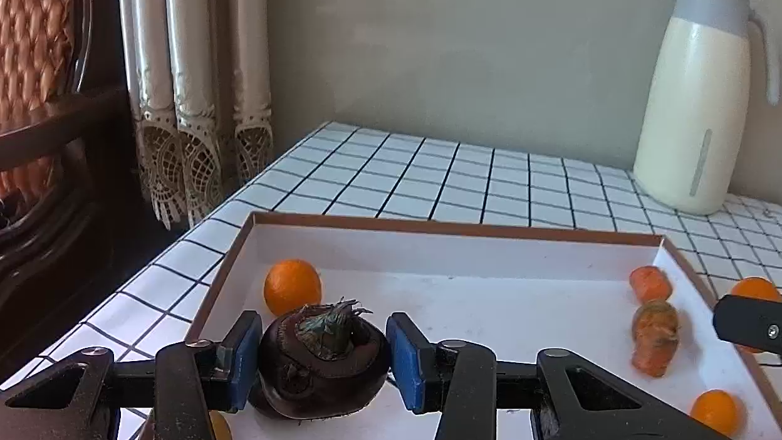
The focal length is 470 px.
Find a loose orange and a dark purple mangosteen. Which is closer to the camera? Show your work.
Loose orange: at (292, 287), depth ≈ 28.1 cm
Dark purple mangosteen: at (323, 364), depth ≈ 12.6 cm
Comparison: 12.6 < 28.1
Closer: dark purple mangosteen
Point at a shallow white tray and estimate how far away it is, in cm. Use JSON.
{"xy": [452, 230], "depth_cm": 32.8}
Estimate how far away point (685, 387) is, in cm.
21.9
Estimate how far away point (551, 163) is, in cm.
54.2
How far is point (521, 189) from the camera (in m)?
0.477
